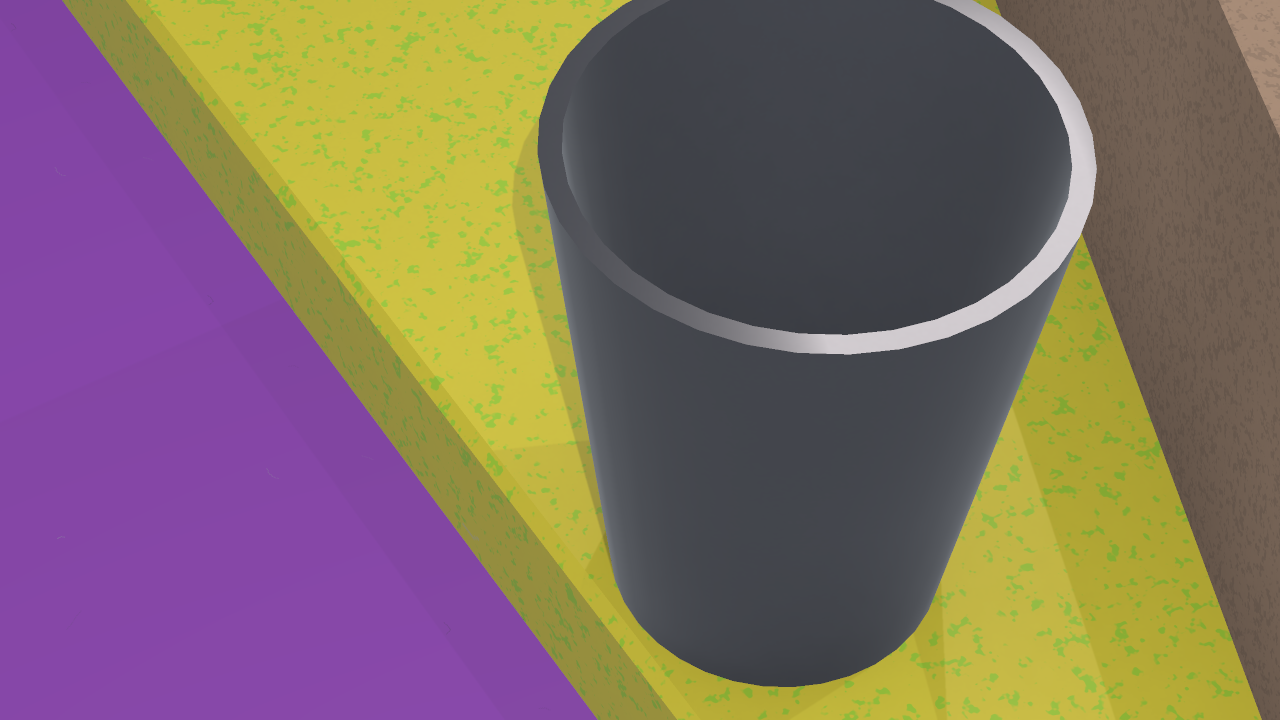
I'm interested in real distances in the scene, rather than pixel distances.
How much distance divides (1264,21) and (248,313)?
923 mm

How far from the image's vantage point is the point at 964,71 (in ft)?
1.189

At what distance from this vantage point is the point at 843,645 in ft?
1.251

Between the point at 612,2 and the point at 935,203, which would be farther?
the point at 612,2

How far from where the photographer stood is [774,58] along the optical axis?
37.1cm

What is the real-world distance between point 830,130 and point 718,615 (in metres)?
0.068

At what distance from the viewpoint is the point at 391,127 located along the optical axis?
1.509ft

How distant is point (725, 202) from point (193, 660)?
2.573ft

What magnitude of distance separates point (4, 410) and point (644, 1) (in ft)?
2.966

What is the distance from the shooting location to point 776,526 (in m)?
0.352

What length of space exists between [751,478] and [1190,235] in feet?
0.290

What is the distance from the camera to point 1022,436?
42.0 centimetres

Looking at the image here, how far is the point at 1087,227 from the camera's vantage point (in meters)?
0.444

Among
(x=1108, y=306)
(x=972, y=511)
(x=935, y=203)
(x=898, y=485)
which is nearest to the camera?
(x=898, y=485)

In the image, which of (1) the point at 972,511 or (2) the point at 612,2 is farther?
(2) the point at 612,2

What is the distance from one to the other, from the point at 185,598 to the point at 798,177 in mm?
805

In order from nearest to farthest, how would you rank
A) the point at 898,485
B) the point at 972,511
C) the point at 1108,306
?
the point at 898,485 < the point at 972,511 < the point at 1108,306

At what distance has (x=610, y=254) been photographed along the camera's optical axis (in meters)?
0.329

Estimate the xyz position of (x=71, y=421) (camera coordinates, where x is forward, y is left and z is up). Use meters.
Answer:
(1.212, 0.248, -0.027)

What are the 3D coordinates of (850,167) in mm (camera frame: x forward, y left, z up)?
(382, -29, 27)

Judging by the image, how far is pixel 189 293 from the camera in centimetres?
126.3

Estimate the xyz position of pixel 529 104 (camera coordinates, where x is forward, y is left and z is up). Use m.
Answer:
(0.464, 0.018, 0.043)

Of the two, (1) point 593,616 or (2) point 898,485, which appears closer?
(2) point 898,485
